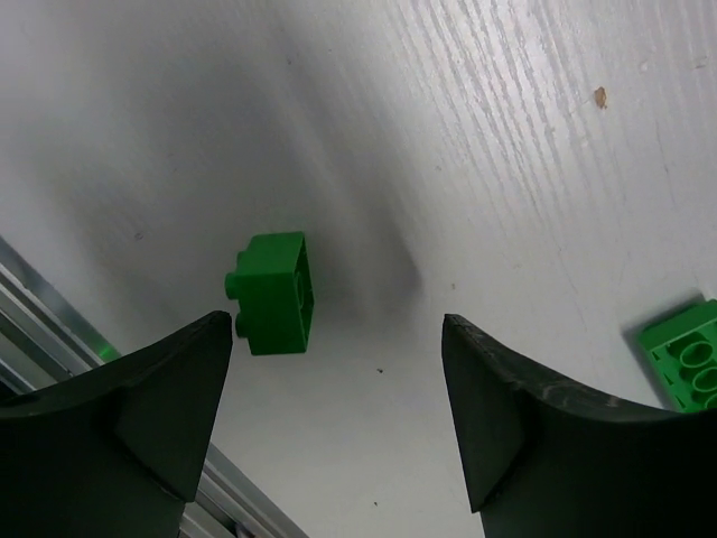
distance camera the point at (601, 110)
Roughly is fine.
Roughly 0.14 m.
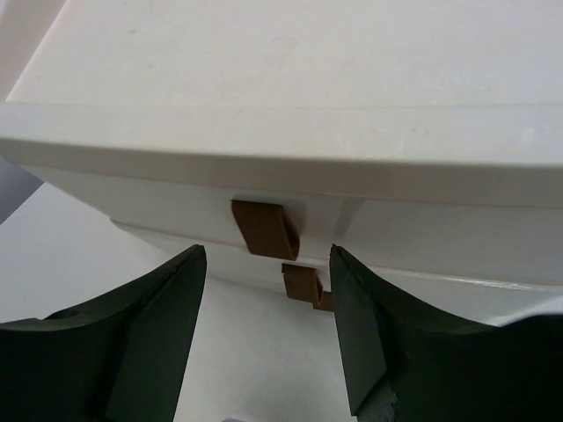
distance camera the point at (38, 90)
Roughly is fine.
Roughly 0.15 m.
